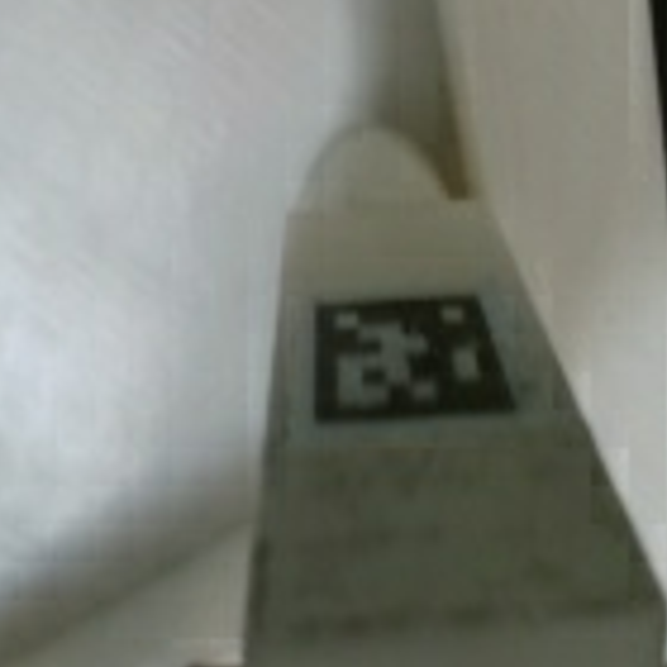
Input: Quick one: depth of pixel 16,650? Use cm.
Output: 15.5 cm
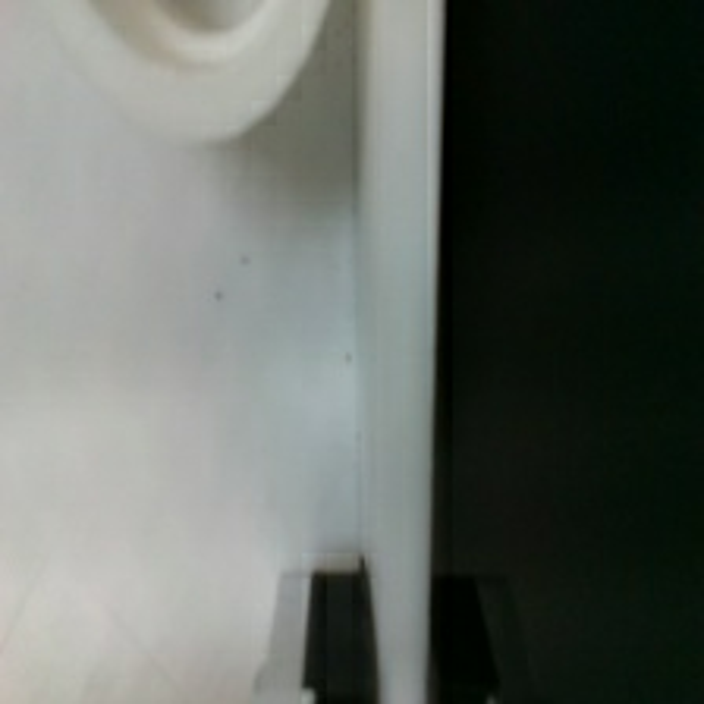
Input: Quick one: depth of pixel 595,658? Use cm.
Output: 11.8 cm
